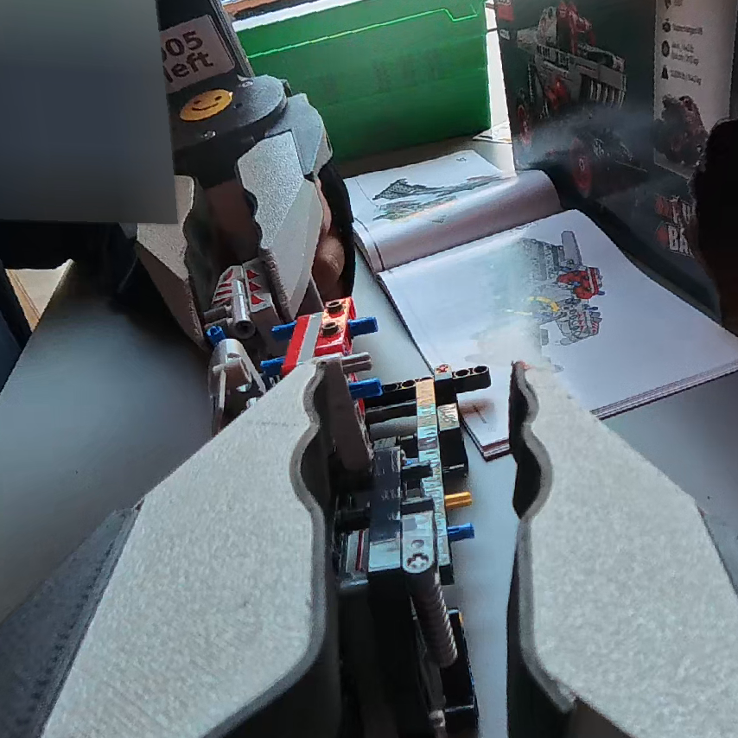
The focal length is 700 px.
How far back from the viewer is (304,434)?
110 millimetres

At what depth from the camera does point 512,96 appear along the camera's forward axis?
48.6 centimetres

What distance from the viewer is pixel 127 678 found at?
0.070 m

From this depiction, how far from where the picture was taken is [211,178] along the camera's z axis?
1.054 feet

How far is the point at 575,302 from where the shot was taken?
357mm

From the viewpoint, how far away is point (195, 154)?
1.032ft

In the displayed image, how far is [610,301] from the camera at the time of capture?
0.351 m

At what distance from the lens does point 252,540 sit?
0.290 feet

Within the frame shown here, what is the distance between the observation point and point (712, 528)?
0.087 metres
